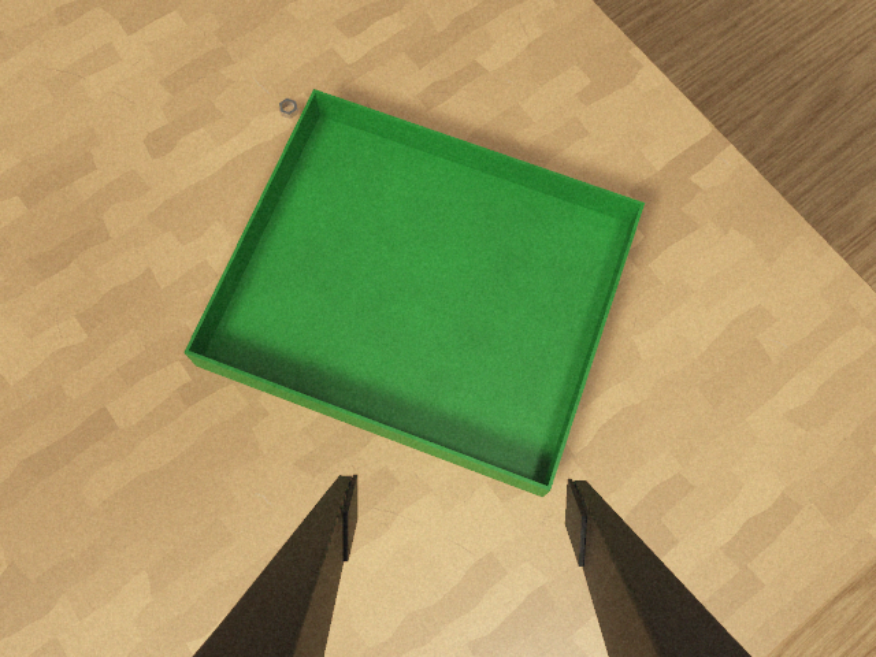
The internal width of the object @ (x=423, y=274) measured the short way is 15.8 cm.
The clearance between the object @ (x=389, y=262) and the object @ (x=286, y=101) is 1.1 cm.
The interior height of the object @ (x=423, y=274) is 2.3 cm.
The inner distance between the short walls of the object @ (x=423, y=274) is 18.7 cm.
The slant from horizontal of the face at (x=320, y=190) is 0°.
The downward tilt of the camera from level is 72°.
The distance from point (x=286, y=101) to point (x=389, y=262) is 11.5 cm.
